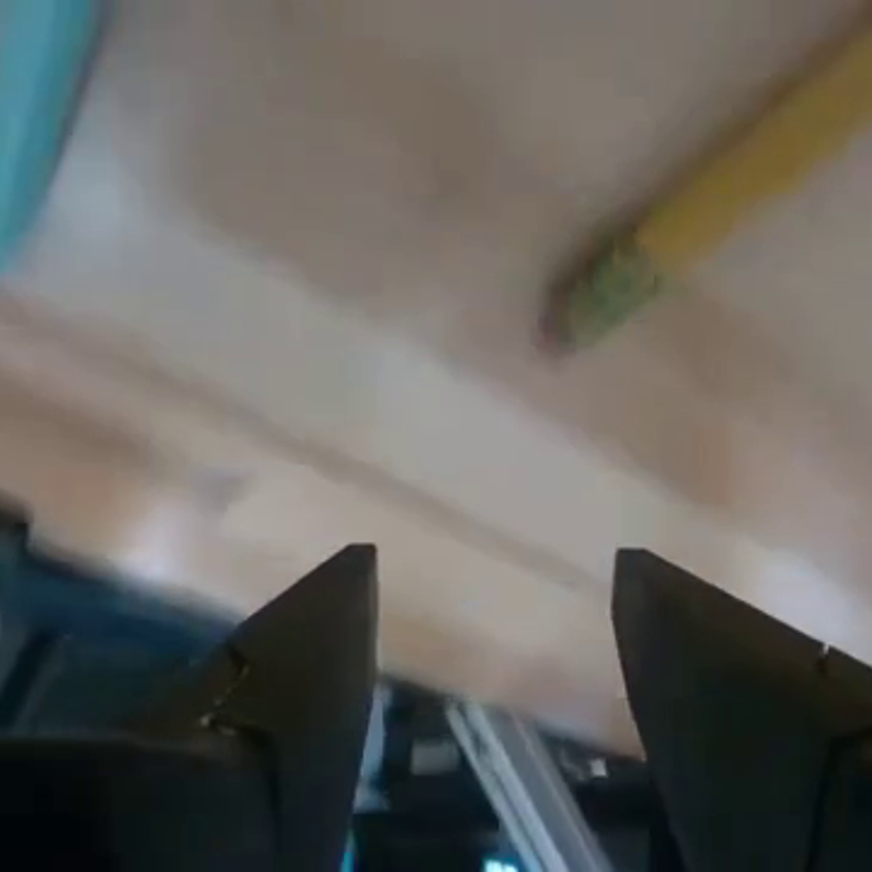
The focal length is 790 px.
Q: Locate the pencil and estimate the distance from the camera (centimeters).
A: [773, 156], 8 centimetres
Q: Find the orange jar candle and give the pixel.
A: not in the image
